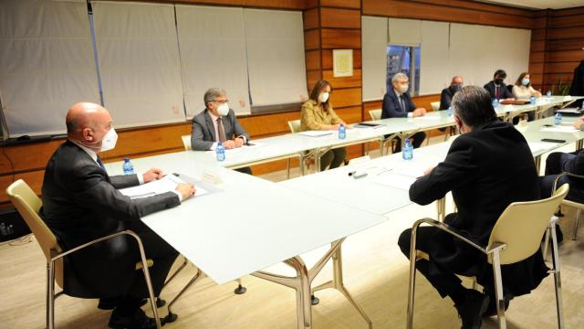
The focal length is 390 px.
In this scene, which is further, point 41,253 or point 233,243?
point 41,253

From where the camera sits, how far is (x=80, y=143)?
189 cm

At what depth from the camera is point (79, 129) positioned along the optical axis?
1.84 meters

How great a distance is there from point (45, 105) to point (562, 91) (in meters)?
10.9

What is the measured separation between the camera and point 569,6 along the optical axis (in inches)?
376

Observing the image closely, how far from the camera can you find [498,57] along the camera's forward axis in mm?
9320

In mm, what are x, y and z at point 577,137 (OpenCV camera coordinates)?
(2420, -228, 3295)

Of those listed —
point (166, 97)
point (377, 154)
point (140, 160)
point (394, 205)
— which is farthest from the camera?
point (377, 154)

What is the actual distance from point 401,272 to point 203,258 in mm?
1723

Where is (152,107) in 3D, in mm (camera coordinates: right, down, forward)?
(-1724, -706, 4809)

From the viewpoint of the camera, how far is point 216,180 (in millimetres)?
2340

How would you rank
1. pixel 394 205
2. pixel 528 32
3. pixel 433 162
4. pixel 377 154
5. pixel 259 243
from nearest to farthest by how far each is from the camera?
pixel 259 243 < pixel 394 205 < pixel 433 162 < pixel 377 154 < pixel 528 32

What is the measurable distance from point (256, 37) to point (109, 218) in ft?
13.7

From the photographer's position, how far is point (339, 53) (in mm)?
5949

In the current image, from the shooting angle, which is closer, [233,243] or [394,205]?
[233,243]

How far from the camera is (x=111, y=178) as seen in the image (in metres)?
2.33

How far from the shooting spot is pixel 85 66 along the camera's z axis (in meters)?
4.32

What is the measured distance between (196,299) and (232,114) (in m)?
1.95

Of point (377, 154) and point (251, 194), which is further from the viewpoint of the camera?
point (377, 154)

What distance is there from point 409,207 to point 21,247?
3641 millimetres

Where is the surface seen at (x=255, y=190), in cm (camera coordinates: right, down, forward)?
(-21, 15, 219)

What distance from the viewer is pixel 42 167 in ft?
13.6

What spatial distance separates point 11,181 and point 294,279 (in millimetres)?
3751
